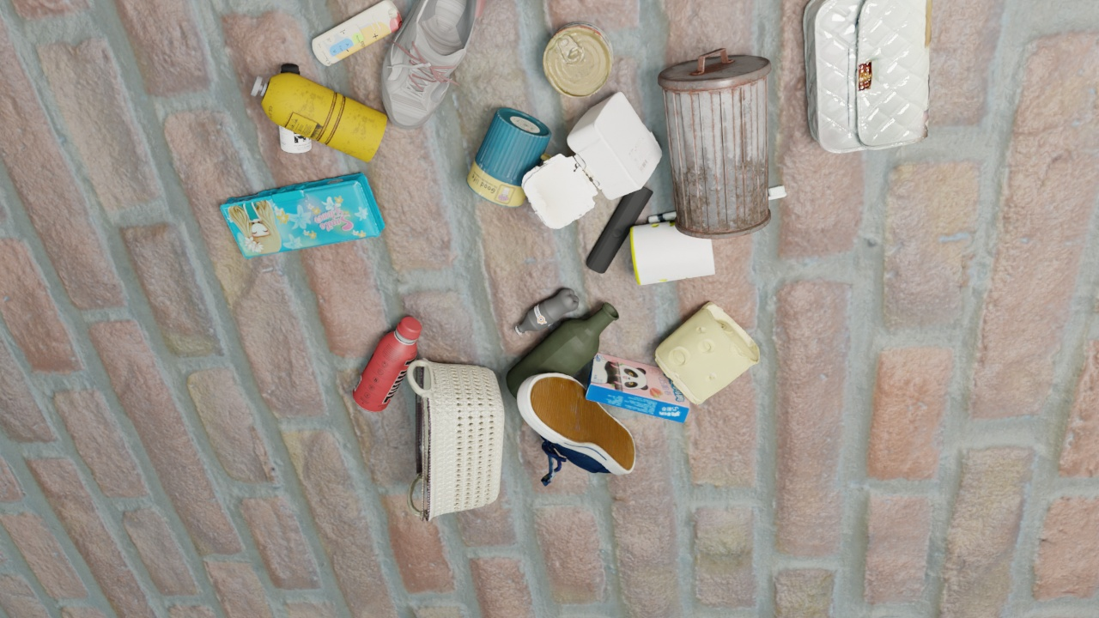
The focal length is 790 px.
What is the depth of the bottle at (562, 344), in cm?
119.2
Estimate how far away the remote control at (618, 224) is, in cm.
110.8
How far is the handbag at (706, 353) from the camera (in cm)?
116.0
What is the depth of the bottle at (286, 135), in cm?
106.5
